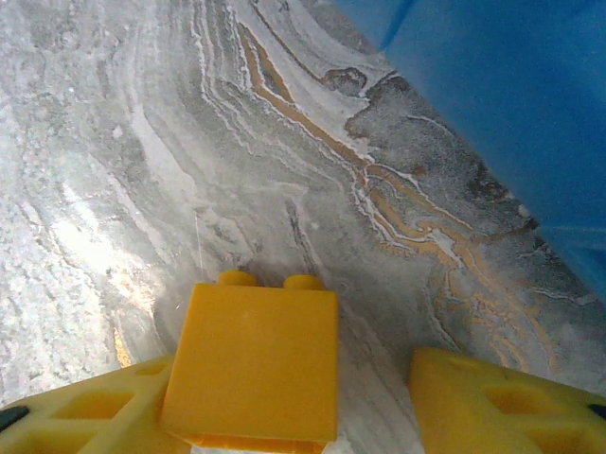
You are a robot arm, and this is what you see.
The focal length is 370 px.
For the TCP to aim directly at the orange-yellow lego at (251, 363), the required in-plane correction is 11 mm to the left and 17 mm up.
